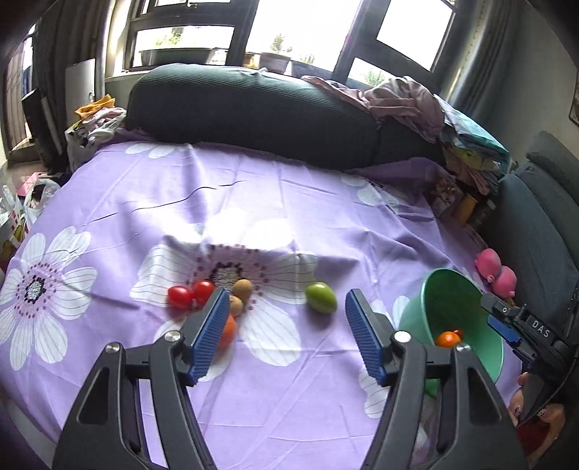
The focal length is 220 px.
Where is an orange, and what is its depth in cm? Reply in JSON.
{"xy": [449, 338], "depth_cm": 23.6}
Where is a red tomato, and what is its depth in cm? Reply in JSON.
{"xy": [180, 296], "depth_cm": 21.8}
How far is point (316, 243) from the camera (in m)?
0.33
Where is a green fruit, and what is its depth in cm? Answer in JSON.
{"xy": [320, 297], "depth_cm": 26.1}
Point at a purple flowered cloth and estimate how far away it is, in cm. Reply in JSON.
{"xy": [149, 217], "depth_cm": 28.5}
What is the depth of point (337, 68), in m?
0.93
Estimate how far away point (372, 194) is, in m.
0.51
